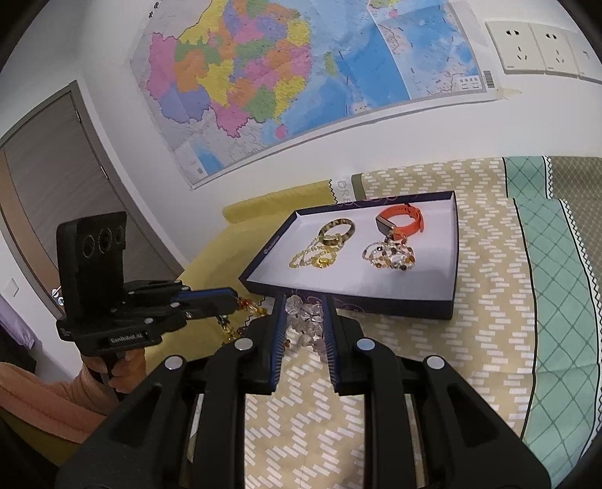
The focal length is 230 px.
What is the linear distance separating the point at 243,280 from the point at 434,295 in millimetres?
261

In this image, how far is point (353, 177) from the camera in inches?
16.98

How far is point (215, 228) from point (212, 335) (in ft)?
2.195

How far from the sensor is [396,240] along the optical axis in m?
0.292

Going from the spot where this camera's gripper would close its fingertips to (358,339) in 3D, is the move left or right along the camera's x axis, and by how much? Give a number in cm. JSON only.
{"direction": "right", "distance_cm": 2.1}

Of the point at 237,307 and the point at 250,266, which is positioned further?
the point at 250,266

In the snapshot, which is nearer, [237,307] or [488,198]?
[237,307]

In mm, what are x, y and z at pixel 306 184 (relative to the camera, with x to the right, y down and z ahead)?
(9, -132, 518)

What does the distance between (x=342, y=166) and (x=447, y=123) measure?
228 mm

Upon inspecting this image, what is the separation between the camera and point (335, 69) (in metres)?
0.315

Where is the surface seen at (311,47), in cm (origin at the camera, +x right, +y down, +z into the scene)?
(1.5, -34.1, 29.8)

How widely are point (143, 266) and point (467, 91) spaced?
1690 millimetres

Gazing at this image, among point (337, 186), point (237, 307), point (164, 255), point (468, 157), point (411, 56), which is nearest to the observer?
point (237, 307)

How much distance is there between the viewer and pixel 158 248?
1.332 metres

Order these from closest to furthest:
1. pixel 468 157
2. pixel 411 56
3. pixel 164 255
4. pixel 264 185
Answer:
pixel 411 56, pixel 468 157, pixel 264 185, pixel 164 255

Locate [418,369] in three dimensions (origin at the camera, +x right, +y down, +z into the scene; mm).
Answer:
(41, 46, 66)

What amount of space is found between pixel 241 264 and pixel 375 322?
30.7 centimetres

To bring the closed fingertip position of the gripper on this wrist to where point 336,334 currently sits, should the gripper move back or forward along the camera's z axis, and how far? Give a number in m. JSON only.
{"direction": "back", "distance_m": 0.043}

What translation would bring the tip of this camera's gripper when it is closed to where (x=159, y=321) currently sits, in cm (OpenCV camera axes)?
(-10.3, 2.0, 0.6)

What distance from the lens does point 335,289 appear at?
28.3 centimetres

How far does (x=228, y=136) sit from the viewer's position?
54.3cm

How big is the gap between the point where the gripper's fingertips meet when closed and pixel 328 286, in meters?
0.169

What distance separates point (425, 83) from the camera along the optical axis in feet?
0.854

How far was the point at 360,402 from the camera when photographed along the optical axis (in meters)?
0.159

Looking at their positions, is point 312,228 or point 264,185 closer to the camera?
point 312,228

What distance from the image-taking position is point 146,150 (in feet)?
2.686

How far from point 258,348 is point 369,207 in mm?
327
